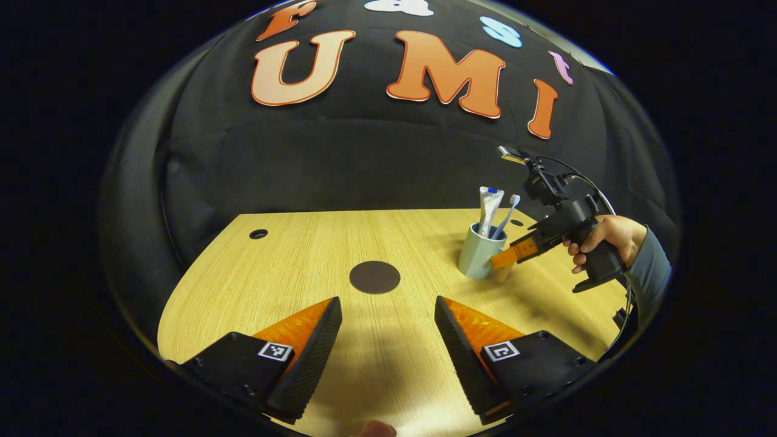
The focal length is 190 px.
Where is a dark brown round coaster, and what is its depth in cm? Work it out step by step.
Location: (373, 274)
Edges: (349, 277), (400, 277)
Size in pixels = 400 - 349 = 51 px
Real size ≈ 9.8 cm
Depth = focal length · real size / size in pixels = 190 · 9.8 / 51 = 36.5 cm
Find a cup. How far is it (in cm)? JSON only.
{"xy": [481, 247], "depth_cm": 33.9}
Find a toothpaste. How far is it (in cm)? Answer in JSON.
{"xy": [492, 195], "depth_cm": 33.1}
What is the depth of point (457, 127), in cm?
52.5
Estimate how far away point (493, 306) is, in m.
0.29
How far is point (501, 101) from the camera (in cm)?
48.2
